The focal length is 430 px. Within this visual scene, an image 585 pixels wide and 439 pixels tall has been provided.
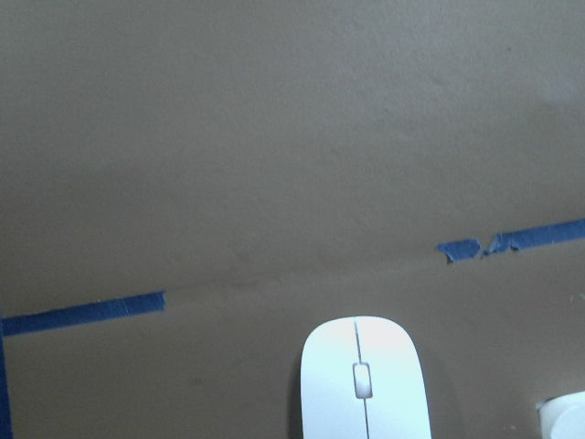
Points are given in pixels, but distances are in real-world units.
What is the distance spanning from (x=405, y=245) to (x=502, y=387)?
8.4cm

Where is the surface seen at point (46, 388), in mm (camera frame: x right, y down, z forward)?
(-126, 85, 215)

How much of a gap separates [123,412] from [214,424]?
1.82 inches

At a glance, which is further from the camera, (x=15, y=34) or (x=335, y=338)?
(x=15, y=34)

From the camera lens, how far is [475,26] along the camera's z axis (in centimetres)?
23.0

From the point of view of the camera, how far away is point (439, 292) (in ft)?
0.708

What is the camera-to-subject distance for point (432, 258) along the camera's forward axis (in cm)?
21.8

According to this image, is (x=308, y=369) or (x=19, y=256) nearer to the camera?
(x=308, y=369)

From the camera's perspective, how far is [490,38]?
0.229 m

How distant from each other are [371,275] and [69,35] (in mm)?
211

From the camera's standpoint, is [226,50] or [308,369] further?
[226,50]

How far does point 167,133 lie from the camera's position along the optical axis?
8.97 inches

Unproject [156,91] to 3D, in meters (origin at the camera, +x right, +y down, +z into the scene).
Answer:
(-0.074, -0.071, 0.230)

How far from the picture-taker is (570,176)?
220 mm

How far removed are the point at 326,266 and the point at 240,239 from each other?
0.153 ft

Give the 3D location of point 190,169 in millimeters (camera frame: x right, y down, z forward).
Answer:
(-54, -28, 225)

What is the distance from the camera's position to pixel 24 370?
0.217 metres

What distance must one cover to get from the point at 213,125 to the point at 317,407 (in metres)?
0.151

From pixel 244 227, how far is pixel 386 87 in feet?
0.349

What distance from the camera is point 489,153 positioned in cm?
22.3

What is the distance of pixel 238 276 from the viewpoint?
0.219 metres
